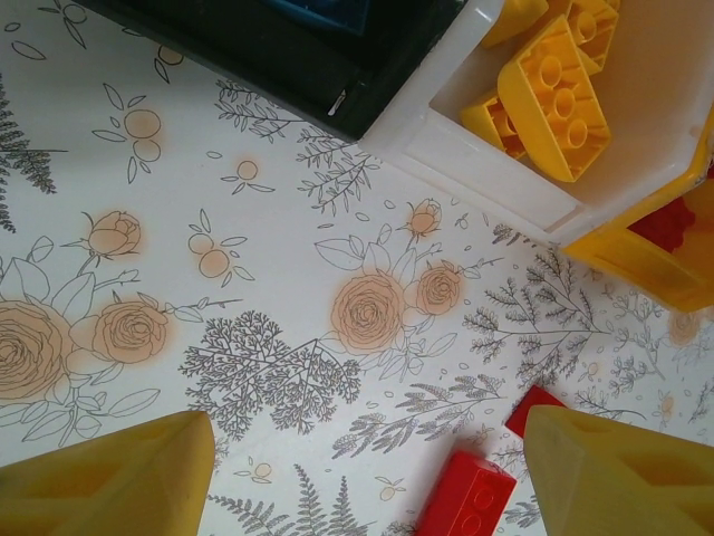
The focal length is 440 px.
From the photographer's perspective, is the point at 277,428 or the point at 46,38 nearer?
the point at 46,38

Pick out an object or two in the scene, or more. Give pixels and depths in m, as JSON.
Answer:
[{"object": "white bin", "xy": [469, 146], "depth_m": 0.176}, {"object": "yellow bricks", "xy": [557, 95], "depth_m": 0.186}, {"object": "black bin", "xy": [279, 50], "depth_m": 0.146}, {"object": "loose red bricks", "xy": [469, 503], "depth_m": 0.233}, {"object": "orange-yellow bin", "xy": [647, 262], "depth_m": 0.236}]

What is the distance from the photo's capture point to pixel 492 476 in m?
0.236

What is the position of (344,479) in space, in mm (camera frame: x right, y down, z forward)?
(-9, 110, 226)

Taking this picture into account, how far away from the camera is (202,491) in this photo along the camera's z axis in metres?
0.089

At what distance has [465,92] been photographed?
0.219 meters

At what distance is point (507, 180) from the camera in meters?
0.190

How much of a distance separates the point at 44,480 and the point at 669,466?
0.325 feet

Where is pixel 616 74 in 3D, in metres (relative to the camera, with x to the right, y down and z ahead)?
(0.128, -0.097, 0.215)

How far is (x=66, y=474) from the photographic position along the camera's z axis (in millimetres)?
70

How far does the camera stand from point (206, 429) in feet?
0.302

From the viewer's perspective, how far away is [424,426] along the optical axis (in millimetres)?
241

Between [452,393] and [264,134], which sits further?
[452,393]

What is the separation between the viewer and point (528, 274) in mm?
256

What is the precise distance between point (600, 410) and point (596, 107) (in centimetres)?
20.9

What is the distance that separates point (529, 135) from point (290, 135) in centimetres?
10.8

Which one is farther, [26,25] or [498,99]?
[498,99]

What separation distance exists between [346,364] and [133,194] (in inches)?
4.81
